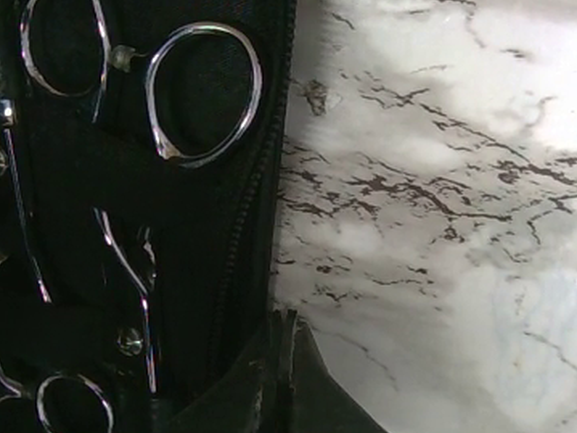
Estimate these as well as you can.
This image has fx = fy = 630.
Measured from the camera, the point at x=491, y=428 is 14.3 centimetres away.
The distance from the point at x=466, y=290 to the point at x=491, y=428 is 3.6 centimetres.
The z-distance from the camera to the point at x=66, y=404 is 16.5 centimetres.
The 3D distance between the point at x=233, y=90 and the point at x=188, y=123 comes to 1.3 centimetres.
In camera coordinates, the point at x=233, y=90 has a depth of 13.5 centimetres.
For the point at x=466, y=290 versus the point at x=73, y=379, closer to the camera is the point at x=466, y=290.
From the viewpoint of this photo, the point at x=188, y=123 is 13.9 centimetres away.
